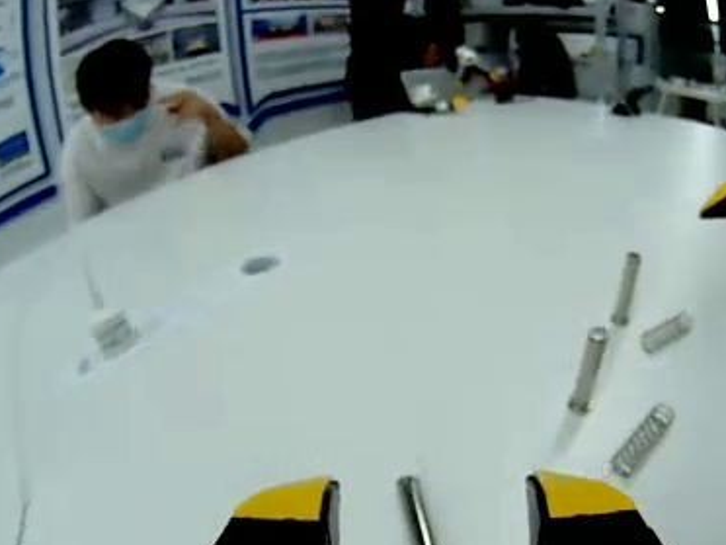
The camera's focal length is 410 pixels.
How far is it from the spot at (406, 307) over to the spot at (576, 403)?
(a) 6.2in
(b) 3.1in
(a)
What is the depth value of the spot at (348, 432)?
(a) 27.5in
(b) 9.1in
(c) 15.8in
(b)
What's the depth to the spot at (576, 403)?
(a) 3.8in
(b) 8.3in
(b)
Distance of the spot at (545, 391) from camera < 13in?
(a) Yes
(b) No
(a)
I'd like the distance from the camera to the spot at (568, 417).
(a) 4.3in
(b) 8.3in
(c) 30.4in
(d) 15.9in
(b)
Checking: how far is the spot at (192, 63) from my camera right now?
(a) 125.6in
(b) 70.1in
(b)
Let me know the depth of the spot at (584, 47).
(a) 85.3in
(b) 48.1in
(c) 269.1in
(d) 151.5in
(a)
